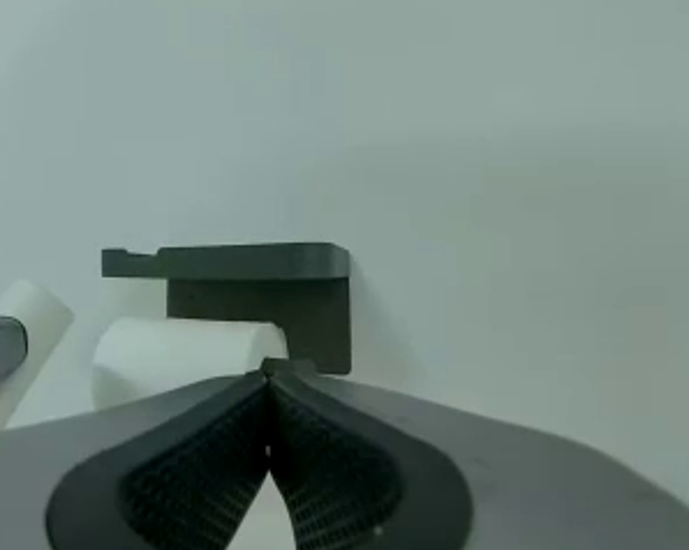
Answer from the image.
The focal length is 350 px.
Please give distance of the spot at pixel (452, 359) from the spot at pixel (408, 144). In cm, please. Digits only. 16.9
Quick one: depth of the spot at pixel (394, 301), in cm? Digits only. 27.6
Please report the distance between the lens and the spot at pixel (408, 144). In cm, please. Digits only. 26.9
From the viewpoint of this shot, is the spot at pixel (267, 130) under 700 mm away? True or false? true
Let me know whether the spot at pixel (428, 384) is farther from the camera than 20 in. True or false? false
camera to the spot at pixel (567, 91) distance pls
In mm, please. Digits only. 248
